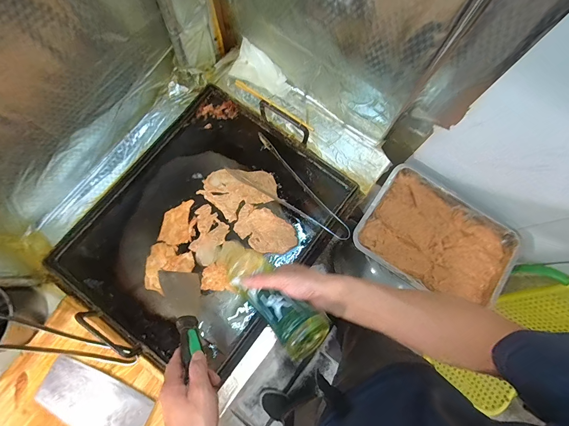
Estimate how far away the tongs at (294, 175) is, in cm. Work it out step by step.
Edge pixels: (226, 168), (350, 236)
Actual size ≈ 28.9 cm
Size in pixels = √((350 − 226)² + (236 − 168)²) = 141 px
Focal length ≈ 310 px
Distance from the camera = focal length × actual size ÷ size in pixels = 310 × 28.9 ÷ 141 = 63.5 cm
